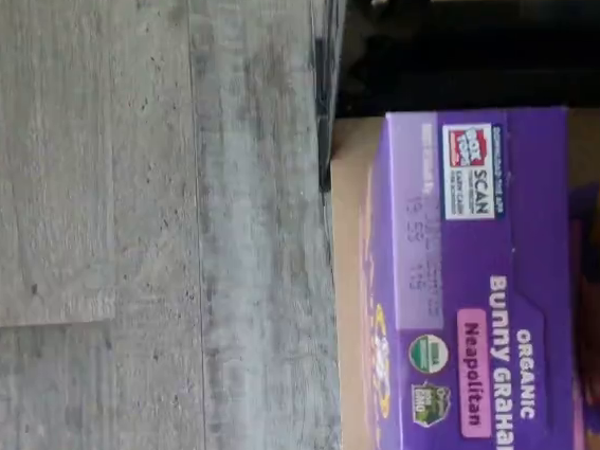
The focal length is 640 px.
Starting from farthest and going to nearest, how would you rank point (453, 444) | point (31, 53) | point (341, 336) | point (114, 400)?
point (31, 53)
point (114, 400)
point (341, 336)
point (453, 444)

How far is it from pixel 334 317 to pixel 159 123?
18.0cm

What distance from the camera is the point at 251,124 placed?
44.8 centimetres

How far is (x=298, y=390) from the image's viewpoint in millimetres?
427

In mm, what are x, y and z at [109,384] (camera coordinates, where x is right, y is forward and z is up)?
(-126, 426, -106)

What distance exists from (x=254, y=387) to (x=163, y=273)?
3.86 inches

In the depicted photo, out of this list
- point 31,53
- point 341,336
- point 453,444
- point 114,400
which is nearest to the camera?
point 453,444

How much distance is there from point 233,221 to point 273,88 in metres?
0.098

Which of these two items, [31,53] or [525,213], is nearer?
[525,213]

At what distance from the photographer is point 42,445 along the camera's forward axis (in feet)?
1.386

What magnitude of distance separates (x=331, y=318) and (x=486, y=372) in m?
0.278

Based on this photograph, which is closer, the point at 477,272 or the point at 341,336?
the point at 477,272

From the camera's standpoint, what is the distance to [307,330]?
431 millimetres

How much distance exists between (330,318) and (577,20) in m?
0.234

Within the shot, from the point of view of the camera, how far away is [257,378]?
427 mm

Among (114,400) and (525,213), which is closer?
(525,213)

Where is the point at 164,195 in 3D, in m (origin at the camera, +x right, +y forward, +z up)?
(-0.093, 0.442, 0.020)

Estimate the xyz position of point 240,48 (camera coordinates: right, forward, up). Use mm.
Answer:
(-41, 454, 124)

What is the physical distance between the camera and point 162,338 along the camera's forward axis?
1.411 ft

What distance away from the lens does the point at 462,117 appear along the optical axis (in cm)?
16.4

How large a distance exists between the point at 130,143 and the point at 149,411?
0.181 metres

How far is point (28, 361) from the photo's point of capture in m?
0.429

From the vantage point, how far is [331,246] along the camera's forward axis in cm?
43.8
